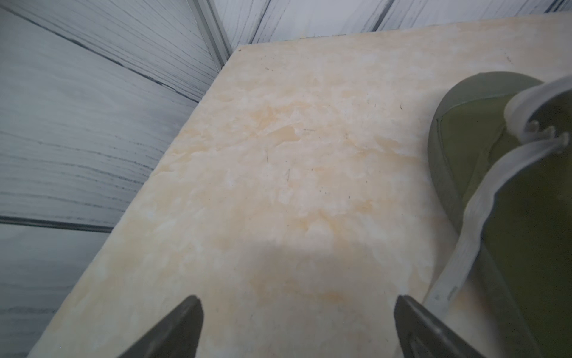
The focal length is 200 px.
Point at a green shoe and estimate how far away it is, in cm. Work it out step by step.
Pixel: (459, 143)
Endpoints: (497, 72), (497, 322)
Apparent size = 322 - 72 = 250 px
Real size ≈ 18.5 cm
Distance = focal length × real size / apparent size = 200 × 18.5 / 250 = 14.8 cm
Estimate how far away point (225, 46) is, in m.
0.382
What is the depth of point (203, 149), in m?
0.244
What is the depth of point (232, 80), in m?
0.319
